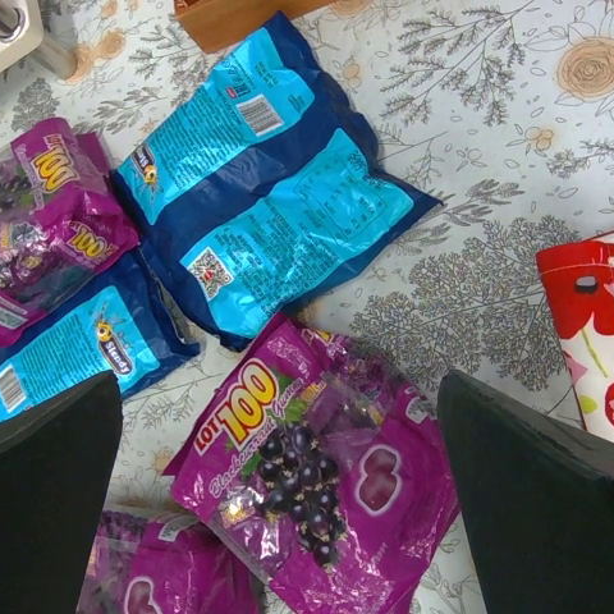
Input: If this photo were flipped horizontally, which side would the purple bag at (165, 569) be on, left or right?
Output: right
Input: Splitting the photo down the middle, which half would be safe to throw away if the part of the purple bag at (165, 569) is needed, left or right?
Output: right
